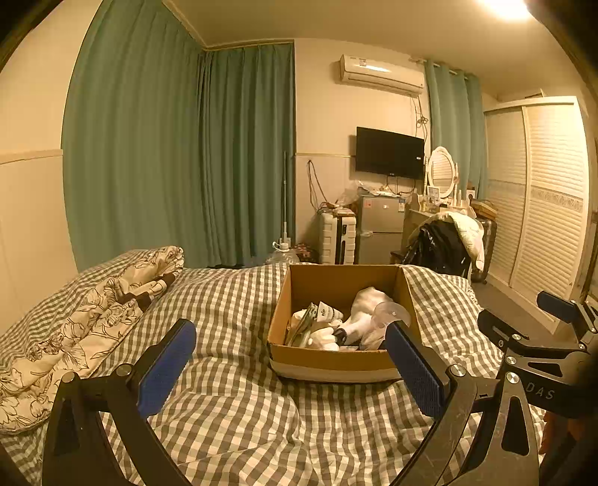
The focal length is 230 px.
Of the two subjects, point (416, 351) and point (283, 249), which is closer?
point (416, 351)

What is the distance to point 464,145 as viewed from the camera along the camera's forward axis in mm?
1768

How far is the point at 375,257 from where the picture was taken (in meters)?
1.902

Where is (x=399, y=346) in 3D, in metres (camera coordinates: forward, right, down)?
(0.094, 0.052, 0.043)

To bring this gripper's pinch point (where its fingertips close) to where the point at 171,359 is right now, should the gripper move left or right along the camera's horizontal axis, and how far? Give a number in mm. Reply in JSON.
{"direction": "left", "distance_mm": 51}

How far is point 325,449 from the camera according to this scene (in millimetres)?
211

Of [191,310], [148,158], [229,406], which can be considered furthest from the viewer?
[148,158]

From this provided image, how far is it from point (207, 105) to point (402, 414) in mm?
2531

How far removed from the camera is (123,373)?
6.1 centimetres

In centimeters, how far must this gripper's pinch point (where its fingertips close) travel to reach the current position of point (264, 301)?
35.3

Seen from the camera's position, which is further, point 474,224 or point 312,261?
point 312,261

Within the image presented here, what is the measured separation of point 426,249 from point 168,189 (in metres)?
1.756

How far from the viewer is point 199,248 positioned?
2092 mm

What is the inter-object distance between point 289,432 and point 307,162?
2.137 meters

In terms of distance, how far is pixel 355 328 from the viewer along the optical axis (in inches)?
14.31

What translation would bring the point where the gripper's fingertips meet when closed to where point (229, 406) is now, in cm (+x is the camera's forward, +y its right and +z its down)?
(10.2, -7.5, 15.1)

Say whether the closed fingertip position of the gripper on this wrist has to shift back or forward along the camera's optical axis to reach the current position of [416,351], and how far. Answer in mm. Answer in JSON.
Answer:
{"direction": "back", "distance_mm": 50}

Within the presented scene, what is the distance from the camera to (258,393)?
0.278m

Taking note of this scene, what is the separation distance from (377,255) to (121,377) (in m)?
2.013

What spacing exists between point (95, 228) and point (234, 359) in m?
0.982

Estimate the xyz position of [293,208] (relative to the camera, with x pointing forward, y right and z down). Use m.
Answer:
(2.194, 0.031, -0.463)

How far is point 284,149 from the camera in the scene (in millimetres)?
2056

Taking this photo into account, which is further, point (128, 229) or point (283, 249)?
point (283, 249)

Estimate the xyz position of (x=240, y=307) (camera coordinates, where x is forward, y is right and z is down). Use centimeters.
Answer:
(44.5, -9.9, 10.3)

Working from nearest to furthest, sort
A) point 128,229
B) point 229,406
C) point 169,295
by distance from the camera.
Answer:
point 229,406, point 169,295, point 128,229

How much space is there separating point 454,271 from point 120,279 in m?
1.474

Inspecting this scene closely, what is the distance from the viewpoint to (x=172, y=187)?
5.000 feet
